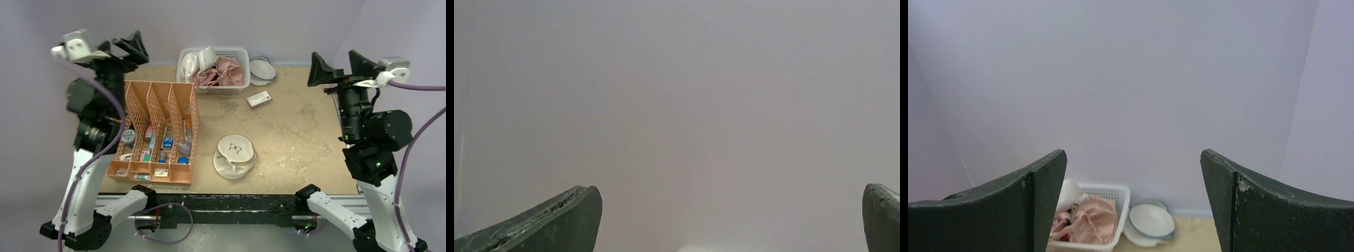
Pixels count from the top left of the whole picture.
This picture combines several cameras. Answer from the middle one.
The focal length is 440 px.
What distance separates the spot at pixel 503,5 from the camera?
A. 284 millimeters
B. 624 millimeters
B
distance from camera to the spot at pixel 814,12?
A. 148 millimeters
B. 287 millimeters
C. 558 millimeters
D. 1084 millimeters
C
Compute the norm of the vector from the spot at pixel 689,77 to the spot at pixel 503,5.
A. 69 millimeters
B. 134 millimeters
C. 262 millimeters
C
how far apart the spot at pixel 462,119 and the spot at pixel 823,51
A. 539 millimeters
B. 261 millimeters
A
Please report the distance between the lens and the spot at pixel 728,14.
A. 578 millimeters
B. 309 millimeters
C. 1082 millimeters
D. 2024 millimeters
A
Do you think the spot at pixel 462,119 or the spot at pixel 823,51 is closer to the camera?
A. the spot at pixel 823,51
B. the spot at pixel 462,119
A
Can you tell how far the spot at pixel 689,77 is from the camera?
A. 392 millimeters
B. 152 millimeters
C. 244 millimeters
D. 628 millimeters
D
